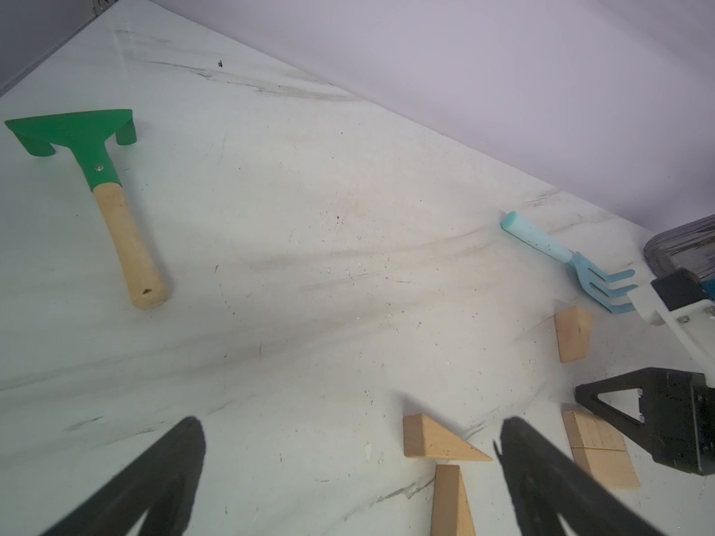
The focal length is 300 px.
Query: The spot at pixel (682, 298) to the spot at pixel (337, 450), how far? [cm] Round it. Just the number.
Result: 32
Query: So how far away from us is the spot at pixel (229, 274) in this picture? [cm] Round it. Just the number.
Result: 25
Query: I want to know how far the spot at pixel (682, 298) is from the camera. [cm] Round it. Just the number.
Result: 26
